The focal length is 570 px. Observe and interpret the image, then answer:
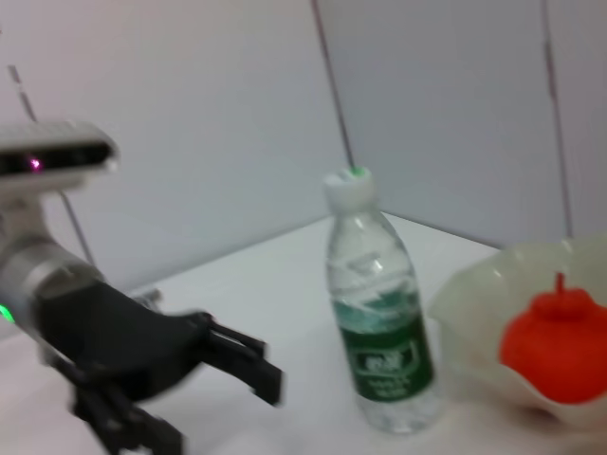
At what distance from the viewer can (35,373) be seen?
2.052 ft

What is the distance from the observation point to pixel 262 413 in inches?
18.16

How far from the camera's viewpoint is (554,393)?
362 millimetres

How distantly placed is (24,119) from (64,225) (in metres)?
0.143

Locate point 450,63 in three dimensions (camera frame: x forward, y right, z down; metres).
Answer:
(0.609, 0.148, -0.175)

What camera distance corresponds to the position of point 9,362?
2.189 feet

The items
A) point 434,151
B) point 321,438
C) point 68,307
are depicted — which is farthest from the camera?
point 434,151

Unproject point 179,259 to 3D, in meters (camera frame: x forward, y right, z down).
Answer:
(0.835, -0.189, 0.044)

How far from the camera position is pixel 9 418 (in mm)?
549

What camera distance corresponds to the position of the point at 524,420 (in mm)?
385

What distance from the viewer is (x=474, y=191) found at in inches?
25.57

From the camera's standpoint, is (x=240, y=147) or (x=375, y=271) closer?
(x=375, y=271)

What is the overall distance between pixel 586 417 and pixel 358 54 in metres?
0.567

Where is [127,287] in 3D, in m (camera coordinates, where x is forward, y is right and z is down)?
(0.816, -0.258, 0.083)

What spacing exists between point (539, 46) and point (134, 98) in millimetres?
504

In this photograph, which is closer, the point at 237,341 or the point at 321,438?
the point at 237,341

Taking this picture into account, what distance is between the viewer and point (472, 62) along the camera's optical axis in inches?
22.77

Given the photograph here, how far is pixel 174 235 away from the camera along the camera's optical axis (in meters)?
0.825

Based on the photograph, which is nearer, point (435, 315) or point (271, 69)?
point (435, 315)

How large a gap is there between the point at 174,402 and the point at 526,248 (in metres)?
0.333

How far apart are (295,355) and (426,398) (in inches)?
6.52

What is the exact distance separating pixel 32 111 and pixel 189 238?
259 mm

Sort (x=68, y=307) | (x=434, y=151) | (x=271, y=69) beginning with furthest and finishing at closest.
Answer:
(x=271, y=69) > (x=434, y=151) > (x=68, y=307)
